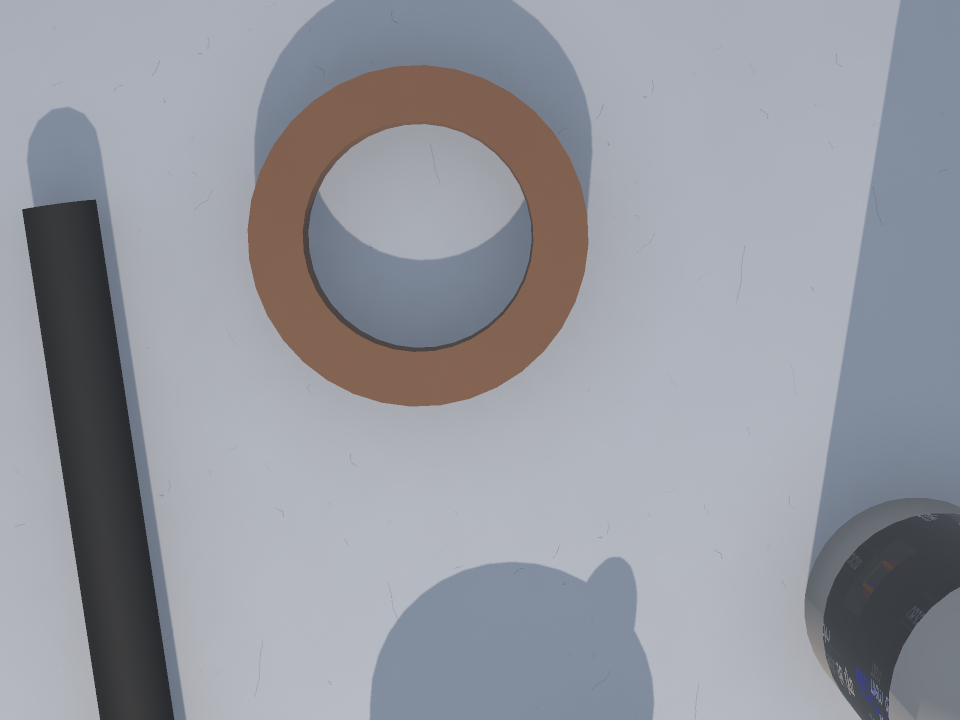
Q1. Quick one: depth of the surface at <689, 545> in centimeters? No need to be exact. Write numbers in words.
A1. seventy-three centimetres

Q2. Could you tell me how far apart the surface at <689, 545> and the surface at <731, 47> really are in centimeters? No need to be exact. Write numbers in words.
A2. seventeen centimetres

Q3. Estimate how far the surface at <918, 420> lies from the surface at <290, 523> in the physical scene. (Unit: centimeters) No need to be exact. Write numbers in words.
A3. twenty-two centimetres

Q4. The surface at <551, 676> — depth in centimeters? No need to be exact. Write numbers in words.
A4. seventy-three centimetres

Q5. what is distance between the surface at <551, 676> and the surface at <533, 313>
(Unit: centimeters) No need to be exact. Write numbers in words.
A5. thirteen centimetres

Q6. What's the depth to the surface at <533, 313> in centimeters? No need to be exact. Write numbers in words.
A6. seventy centimetres

